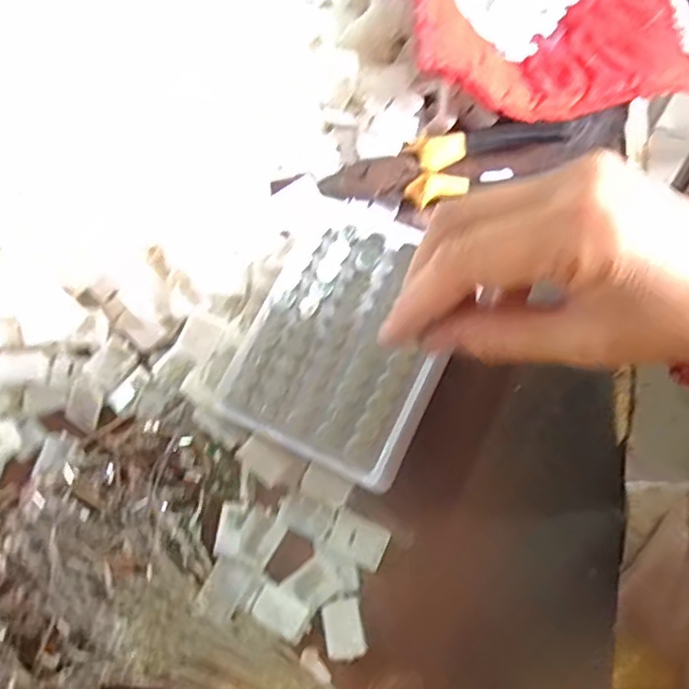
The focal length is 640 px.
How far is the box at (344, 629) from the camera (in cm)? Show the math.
Opposite edges: (337, 599), (349, 661)
Physical size ≈ 3.0 cm
Size in pixels = √((349 - 337)² + (661 - 599)²) = 63 px
Depth = focal length × physical size / size in pixels = 640 × 3.0 / 63 = 30.5 cm
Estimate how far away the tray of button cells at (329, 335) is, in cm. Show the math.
Opposite edges: (388, 212), (286, 449)
Physical size ≈ 13.3 cm
Size in pixels = √((388 - 286)² + (449 - 212)²) = 258 px
Depth = focal length × physical size / size in pixels = 640 × 13.3 / 258 = 33.0 cm
